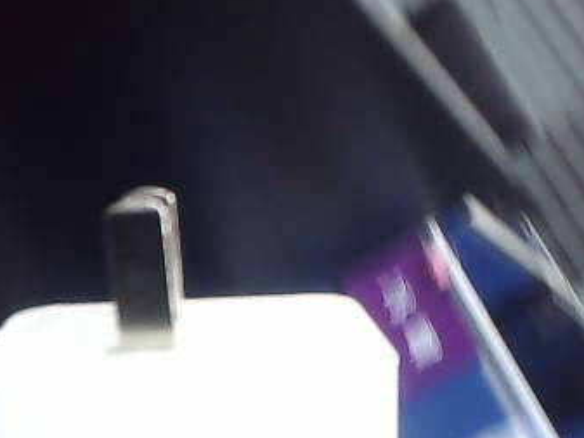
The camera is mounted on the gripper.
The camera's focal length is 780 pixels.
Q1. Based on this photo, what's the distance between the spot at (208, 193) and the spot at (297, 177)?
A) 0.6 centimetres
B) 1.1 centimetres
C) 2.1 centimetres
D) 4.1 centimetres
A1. D

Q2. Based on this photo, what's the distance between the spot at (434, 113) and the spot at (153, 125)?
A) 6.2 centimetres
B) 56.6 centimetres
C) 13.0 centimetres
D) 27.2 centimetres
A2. C

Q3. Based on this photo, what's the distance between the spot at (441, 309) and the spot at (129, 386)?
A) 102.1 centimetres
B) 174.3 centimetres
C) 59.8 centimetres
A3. C

